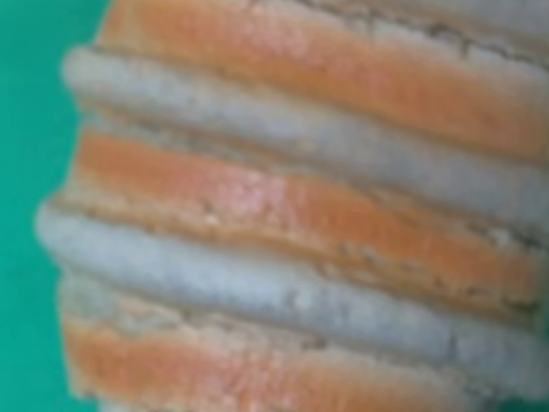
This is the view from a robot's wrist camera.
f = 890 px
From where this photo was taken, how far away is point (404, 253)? Approximately 0.085 meters.
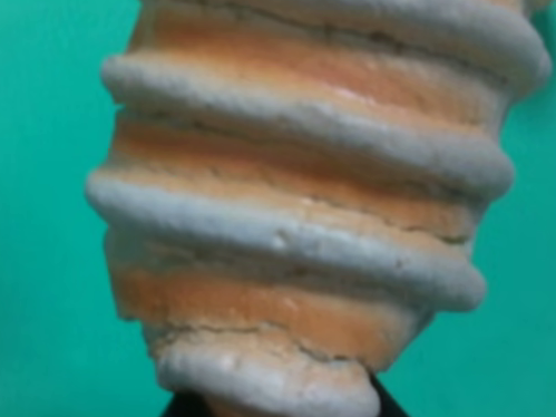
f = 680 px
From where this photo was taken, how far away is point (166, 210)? Approximately 0.085 meters.
